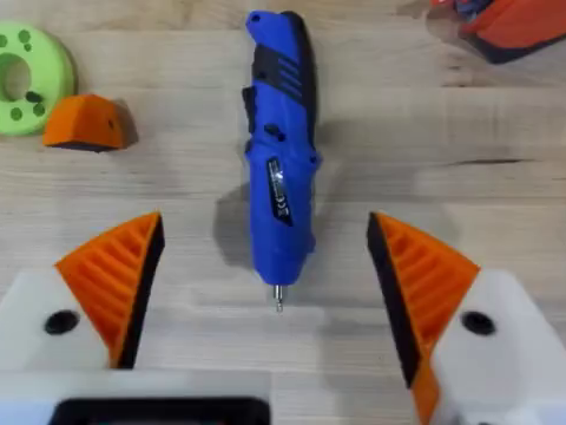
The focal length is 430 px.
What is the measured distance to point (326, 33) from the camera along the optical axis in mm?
341

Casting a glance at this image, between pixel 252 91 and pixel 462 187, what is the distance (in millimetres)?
183

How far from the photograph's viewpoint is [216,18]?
341 millimetres

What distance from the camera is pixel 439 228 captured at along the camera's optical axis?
355 mm

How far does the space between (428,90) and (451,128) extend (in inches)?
1.37

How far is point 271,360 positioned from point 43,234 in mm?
223

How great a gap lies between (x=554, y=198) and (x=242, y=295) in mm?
263

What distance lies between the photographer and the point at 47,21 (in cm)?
34.2

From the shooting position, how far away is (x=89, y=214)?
1.176ft

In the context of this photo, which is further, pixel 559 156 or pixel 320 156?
pixel 559 156

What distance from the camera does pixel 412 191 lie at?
35.3 centimetres

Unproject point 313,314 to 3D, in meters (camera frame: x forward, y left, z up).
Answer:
(0.364, -0.025, -0.086)

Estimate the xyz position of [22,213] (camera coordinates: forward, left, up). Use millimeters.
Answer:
(359, 222, -1)

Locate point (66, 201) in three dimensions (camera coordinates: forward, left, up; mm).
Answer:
(357, 183, 9)

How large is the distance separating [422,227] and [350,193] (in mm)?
64

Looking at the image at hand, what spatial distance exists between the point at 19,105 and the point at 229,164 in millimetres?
171

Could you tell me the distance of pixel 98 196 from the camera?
1.170ft

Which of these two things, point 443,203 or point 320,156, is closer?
point 320,156

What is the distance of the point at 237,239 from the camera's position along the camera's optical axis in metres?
0.359

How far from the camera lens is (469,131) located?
347 mm

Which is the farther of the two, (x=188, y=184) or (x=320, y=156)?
(x=188, y=184)
